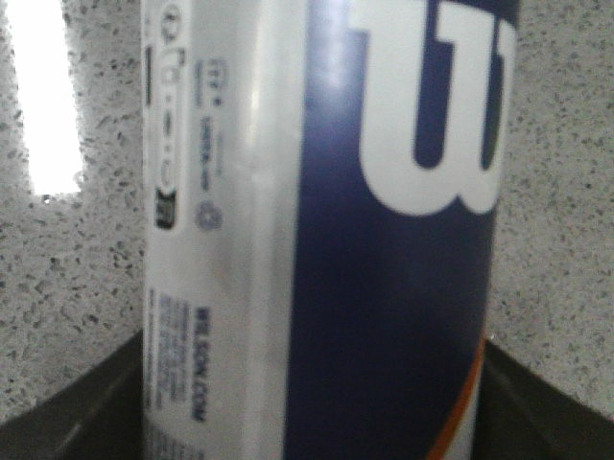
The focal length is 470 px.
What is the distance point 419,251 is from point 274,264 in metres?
0.023

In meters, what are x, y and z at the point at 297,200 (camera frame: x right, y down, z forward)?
(-0.001, -0.003, 0.071)

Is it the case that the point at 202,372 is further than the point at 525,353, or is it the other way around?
the point at 525,353

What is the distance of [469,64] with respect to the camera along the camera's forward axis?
74mm

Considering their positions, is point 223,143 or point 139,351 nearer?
point 223,143

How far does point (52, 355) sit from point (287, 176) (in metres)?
0.113

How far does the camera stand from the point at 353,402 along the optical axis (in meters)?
0.074

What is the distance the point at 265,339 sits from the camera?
0.074 metres

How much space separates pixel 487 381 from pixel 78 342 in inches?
4.63

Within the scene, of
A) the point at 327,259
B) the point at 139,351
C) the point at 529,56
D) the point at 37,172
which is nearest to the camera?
the point at 327,259

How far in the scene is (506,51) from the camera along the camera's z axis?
0.261 feet

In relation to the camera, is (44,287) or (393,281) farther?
(44,287)

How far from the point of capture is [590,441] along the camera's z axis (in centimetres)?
6.5

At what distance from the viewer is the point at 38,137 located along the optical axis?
0.434ft

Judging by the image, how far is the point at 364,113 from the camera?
70 mm

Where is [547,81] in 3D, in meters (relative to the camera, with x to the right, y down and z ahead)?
(0.089, -0.050, 0.175)

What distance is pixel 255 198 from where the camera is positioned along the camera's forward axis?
0.235ft

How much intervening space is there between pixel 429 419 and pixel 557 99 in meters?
0.150

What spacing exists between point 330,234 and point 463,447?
34mm

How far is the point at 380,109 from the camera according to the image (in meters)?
0.070

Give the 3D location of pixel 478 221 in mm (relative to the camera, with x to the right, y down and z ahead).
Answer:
(30, 0, 81)

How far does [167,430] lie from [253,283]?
0.025 m

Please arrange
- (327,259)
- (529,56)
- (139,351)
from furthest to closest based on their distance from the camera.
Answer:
(529,56) → (139,351) → (327,259)
